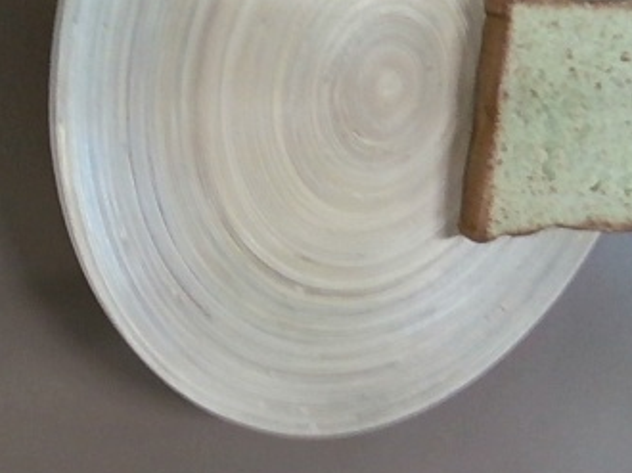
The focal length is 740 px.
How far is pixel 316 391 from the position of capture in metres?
0.336

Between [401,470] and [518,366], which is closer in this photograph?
[401,470]

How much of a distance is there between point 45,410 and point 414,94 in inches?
8.19

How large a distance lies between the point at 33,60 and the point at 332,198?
0.135 meters

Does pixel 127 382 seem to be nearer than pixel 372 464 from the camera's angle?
Yes

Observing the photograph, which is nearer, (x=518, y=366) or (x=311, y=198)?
(x=311, y=198)

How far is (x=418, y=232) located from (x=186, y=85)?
146 millimetres

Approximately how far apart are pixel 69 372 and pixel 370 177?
0.154 metres

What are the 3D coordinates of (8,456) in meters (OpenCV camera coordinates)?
(-0.125, 0.090, 0.294)

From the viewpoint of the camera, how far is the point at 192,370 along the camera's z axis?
0.287 meters

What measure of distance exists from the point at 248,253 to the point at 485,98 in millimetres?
132

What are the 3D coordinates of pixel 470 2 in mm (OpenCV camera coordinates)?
(68, -103, 333)

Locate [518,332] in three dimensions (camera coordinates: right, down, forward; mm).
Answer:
(108, 52, 400)

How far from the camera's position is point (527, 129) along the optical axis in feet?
1.139

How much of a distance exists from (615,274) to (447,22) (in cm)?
25.3

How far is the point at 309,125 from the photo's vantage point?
1.010 ft

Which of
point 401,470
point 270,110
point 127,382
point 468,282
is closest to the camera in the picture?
point 270,110

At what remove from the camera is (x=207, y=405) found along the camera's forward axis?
11.57 inches

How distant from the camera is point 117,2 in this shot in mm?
229

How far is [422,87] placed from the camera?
0.335 m

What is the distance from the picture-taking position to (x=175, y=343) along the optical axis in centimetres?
27.9

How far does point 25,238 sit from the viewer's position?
0.270 metres

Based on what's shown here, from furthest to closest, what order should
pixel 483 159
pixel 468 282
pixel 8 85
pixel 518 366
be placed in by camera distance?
pixel 518 366 → pixel 468 282 → pixel 483 159 → pixel 8 85
